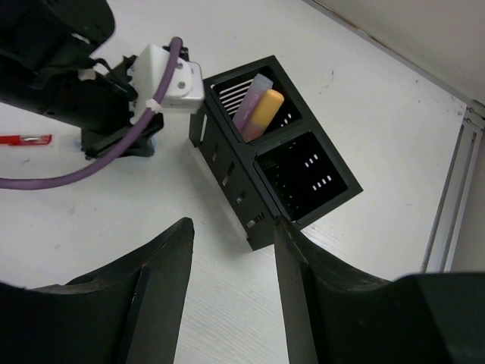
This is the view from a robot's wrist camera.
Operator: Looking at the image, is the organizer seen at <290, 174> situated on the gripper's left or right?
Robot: For the organizer seen at <290, 174>, it's right.
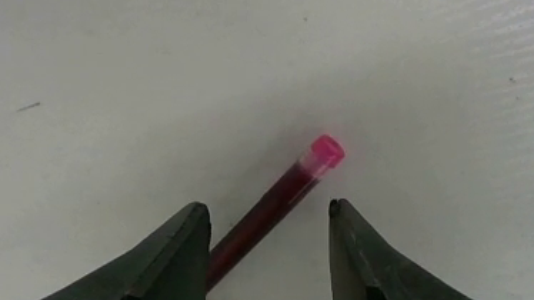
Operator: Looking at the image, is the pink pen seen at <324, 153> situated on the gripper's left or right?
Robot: For the pink pen seen at <324, 153>, it's right.
